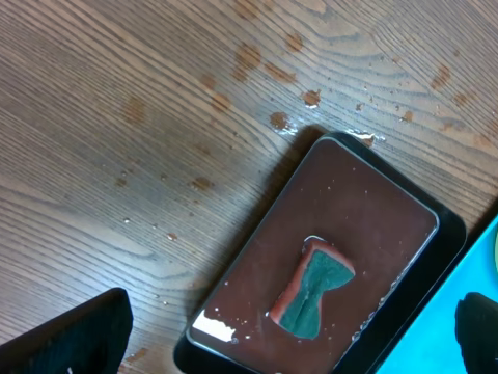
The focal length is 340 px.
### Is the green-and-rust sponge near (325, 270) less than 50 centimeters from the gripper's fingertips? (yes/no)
Yes.

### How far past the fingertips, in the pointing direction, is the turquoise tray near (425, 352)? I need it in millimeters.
204 millimeters.

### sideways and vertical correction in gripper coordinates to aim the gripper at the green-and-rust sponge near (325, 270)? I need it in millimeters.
30 millimeters right, then 145 millimeters down.

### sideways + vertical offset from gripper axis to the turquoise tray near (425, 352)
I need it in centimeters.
15.8 centimeters right, then 28.3 centimeters down.

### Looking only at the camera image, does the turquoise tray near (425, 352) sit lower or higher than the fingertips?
Lower.

